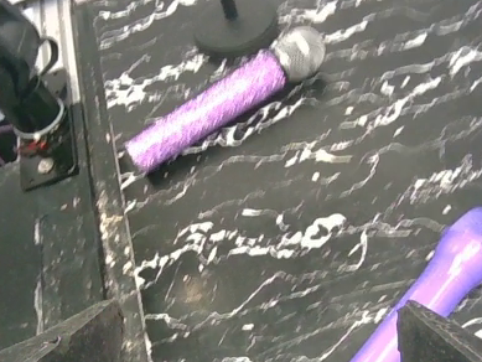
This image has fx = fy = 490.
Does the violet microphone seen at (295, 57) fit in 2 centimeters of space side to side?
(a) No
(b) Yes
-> a
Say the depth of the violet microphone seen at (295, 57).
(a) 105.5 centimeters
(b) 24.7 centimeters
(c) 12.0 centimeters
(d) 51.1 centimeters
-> d
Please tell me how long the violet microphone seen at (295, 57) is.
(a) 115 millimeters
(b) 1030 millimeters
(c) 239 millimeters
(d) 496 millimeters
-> c
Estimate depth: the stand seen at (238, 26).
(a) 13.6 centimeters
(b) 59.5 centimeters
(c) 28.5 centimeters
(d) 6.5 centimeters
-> b
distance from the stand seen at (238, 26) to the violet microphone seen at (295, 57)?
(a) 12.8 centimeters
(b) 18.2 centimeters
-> a
